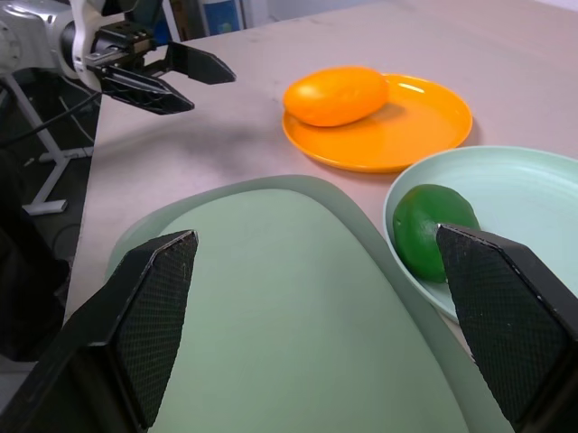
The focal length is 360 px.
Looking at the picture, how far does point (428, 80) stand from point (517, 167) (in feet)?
0.649

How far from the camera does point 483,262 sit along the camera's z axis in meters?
0.079

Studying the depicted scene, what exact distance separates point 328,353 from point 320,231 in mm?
98

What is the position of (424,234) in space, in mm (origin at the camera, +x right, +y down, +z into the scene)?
(89, 11, 226)

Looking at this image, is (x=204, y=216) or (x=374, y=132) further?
(x=374, y=132)

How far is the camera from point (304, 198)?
31.1 cm

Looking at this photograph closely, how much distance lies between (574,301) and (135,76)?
0.298m

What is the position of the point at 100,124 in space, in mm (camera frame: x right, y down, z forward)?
(-241, -121, 467)

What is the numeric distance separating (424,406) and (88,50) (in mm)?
351

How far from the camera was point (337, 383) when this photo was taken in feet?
0.658

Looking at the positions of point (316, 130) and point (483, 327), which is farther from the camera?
point (316, 130)

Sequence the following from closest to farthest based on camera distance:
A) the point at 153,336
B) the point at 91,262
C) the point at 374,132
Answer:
the point at 153,336 < the point at 91,262 < the point at 374,132

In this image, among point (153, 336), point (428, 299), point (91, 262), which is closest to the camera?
point (153, 336)

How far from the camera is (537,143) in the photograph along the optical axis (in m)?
0.336

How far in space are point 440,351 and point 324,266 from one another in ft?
0.299

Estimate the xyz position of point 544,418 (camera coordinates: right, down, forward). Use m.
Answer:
(0.046, 0.036, 0.062)

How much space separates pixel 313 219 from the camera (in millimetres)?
292

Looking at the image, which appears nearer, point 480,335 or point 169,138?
point 480,335

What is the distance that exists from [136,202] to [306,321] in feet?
0.682

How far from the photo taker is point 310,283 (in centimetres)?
24.9

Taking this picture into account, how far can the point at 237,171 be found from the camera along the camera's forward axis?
1.172 feet

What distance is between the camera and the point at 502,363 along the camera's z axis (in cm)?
7.2

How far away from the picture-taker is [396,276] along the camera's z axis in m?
0.246
